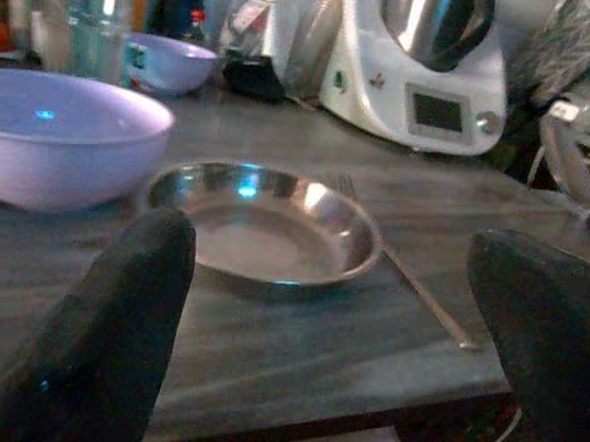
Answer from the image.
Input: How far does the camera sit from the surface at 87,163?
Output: 220 mm
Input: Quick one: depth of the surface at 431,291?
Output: 295 mm
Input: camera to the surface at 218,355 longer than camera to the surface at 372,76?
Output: no
